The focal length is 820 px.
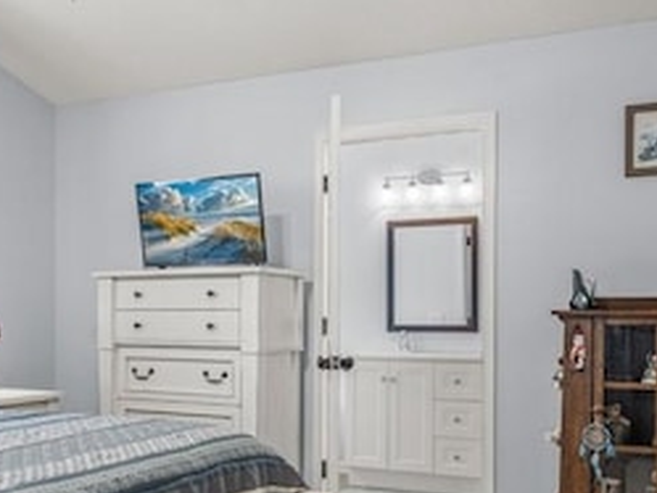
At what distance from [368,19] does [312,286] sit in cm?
133

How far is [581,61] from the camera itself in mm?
3802

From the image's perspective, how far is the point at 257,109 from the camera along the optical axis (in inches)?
175

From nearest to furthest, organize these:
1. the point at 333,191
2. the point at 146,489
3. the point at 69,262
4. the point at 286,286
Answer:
1. the point at 146,489
2. the point at 333,191
3. the point at 286,286
4. the point at 69,262

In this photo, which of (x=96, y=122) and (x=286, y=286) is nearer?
(x=286, y=286)

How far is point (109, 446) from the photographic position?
6.85 ft

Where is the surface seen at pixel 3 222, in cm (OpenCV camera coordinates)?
(-182, -12, 456)

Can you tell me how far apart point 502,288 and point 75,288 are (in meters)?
2.55

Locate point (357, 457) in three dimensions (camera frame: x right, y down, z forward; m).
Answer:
(0.18, 1.37, 5.21)

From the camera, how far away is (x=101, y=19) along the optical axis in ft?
13.5

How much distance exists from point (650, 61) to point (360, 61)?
1.35 metres

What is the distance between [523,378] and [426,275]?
1639 mm

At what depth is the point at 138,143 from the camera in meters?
4.74

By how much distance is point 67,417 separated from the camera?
8.61 ft

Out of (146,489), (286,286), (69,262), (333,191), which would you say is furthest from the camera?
(69,262)

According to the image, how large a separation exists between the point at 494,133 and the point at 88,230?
2430mm

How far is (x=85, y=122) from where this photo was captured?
16.2 ft

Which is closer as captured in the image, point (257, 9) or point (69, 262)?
point (257, 9)

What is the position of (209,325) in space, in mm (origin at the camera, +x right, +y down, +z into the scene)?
(-583, 394, 3959)

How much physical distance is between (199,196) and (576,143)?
74.1 inches

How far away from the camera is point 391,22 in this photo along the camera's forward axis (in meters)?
3.90

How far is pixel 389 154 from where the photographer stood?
5.50 metres
